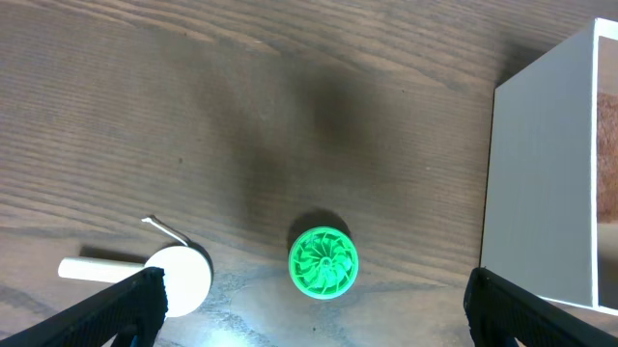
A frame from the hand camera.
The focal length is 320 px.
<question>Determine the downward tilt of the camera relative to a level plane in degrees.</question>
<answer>Roughly 77 degrees.</answer>
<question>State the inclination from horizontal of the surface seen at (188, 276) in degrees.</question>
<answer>Roughly 1 degree.</answer>
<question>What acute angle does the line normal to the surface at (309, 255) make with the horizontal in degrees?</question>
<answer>Roughly 84 degrees.</answer>
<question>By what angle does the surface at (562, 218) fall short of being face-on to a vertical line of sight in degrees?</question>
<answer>Roughly 89 degrees.</answer>
